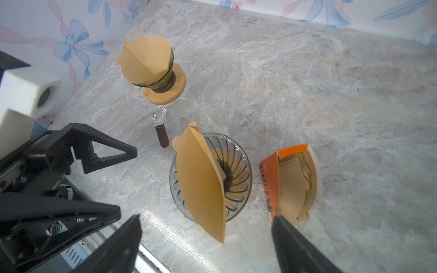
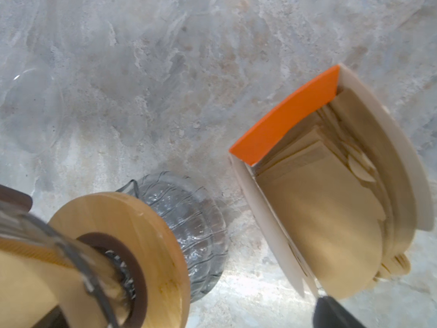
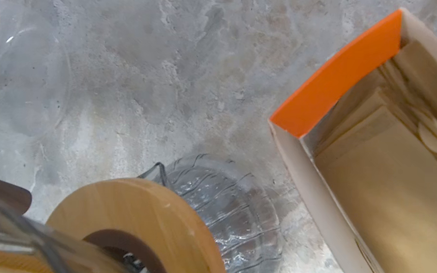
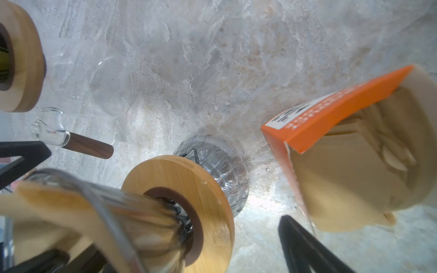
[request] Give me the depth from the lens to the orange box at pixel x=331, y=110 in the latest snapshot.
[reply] about 68 mm
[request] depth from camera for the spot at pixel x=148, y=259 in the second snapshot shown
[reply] about 132 mm
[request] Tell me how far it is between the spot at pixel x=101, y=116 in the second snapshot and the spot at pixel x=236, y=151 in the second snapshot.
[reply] about 209 mm
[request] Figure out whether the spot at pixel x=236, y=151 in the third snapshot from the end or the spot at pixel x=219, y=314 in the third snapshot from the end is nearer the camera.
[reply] the spot at pixel x=236, y=151 in the third snapshot from the end
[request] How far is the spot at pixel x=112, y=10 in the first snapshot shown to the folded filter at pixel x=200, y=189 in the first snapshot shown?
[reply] about 795 mm
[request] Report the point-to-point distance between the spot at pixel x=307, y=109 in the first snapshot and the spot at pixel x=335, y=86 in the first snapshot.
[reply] about 94 mm
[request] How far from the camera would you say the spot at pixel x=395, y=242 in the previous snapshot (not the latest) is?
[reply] about 169 mm
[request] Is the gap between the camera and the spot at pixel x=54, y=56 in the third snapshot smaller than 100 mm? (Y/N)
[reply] N
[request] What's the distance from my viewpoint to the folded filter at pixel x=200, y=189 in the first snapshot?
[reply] about 164 mm
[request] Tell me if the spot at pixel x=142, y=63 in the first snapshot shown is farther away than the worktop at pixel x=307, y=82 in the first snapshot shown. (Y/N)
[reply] N
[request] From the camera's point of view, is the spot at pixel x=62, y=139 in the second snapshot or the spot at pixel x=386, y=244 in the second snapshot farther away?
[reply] the spot at pixel x=62, y=139 in the second snapshot
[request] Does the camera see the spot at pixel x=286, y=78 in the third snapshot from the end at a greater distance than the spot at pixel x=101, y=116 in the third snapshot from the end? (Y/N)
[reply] N
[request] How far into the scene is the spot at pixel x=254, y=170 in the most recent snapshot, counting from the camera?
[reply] about 196 mm
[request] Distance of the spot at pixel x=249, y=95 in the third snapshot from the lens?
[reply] about 238 mm
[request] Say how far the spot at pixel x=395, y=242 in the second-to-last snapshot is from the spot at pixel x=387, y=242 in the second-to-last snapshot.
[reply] about 6 mm
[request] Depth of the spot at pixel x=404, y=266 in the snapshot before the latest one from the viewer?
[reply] about 173 mm
